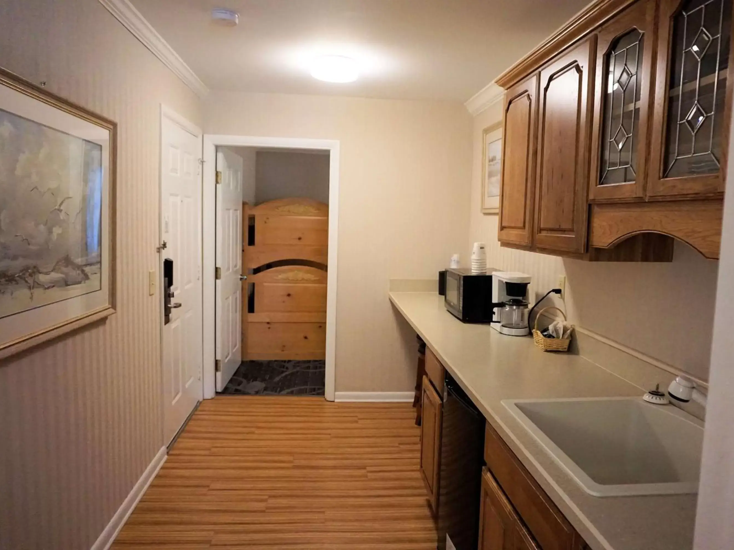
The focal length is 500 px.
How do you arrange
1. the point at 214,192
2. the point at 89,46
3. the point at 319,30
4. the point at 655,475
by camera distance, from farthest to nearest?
1. the point at 214,192
2. the point at 319,30
3. the point at 89,46
4. the point at 655,475

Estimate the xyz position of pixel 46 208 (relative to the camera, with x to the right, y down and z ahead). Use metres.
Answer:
(-1.03, -0.21, 1.64)

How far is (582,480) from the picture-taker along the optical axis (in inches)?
43.7

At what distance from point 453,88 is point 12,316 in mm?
2928

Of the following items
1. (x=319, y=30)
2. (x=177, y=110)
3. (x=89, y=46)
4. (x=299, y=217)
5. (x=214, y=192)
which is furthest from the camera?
(x=299, y=217)

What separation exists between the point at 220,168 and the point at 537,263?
2466 millimetres

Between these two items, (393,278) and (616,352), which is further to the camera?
(393,278)

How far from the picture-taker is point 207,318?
12.8ft

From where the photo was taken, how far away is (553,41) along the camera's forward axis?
1910 mm

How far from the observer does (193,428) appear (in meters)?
3.44

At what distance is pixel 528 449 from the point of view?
126 centimetres

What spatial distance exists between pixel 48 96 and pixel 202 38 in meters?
1.19

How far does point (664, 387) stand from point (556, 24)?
167 centimetres

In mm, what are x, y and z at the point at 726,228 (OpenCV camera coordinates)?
(410, -53, 557)

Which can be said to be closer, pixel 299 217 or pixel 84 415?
pixel 84 415

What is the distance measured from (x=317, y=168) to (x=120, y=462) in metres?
3.87

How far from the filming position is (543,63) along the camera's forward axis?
2041 millimetres

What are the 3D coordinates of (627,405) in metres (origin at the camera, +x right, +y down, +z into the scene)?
(0.87, 0.44, 1.64)

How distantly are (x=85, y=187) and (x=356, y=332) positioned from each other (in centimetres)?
243

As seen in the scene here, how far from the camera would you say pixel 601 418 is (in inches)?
64.3

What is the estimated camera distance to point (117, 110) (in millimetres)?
2206

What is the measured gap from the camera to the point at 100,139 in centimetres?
200

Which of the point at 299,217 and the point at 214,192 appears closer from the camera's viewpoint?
the point at 214,192
